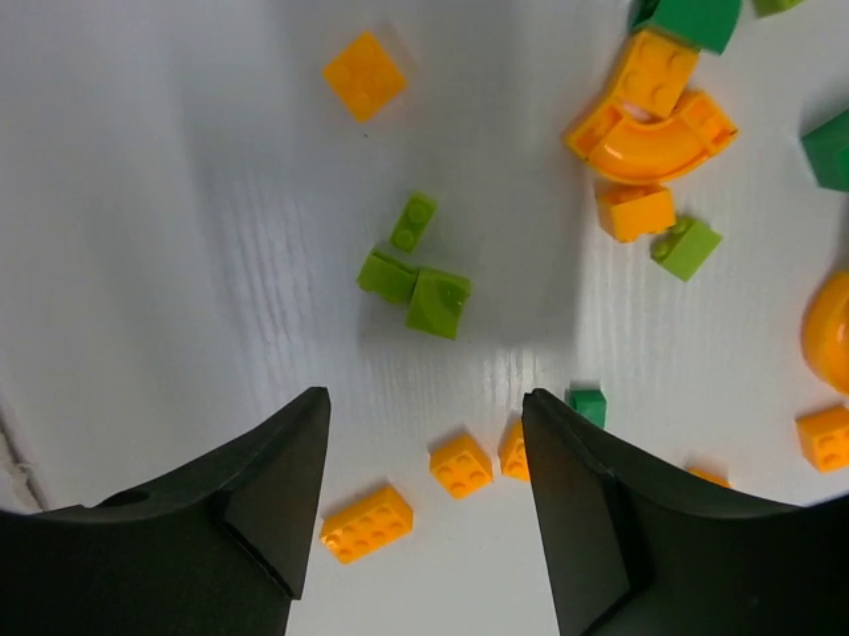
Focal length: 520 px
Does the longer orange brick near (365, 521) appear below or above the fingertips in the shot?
below

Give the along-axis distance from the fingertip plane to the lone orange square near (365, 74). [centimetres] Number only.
5.3

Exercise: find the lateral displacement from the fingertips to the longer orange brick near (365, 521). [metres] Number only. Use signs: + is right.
-0.022

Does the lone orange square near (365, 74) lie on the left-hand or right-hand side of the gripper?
left

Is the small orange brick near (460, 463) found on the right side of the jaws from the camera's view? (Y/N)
Y

